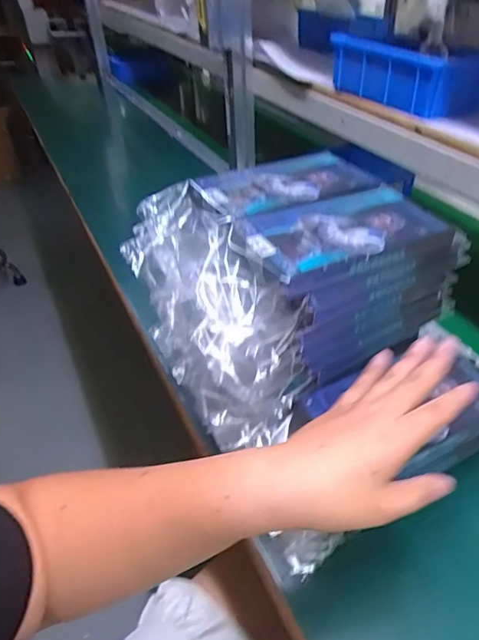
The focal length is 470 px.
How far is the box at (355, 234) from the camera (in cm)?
38.9
